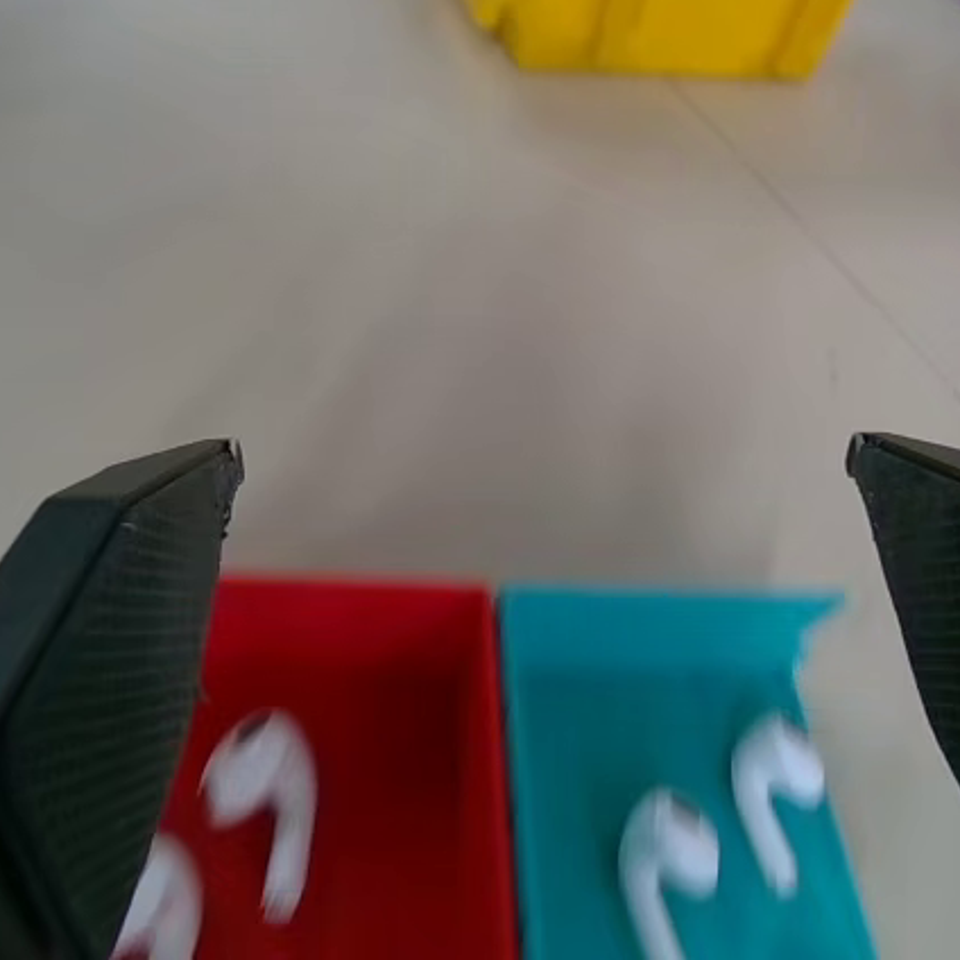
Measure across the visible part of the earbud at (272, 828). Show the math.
Real size ~ 3.5 cm
Edge pixels: (243, 722), (294, 909)
Size in the image = sqrt((294 - 243)**2 + (909 - 722)**2) = 194 px
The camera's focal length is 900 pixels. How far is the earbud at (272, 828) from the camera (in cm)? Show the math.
Depth = focal length * real size / size in the image = 900 * 3.5 / 194 = 16.2 cm
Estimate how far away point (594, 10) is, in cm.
35.6
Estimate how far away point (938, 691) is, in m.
0.084
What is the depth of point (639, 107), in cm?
39.0
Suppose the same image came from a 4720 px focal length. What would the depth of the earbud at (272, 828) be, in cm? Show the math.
Depth = focal length * real size / size in the image = 4720 * 3.5 / 194 = 85.2 cm
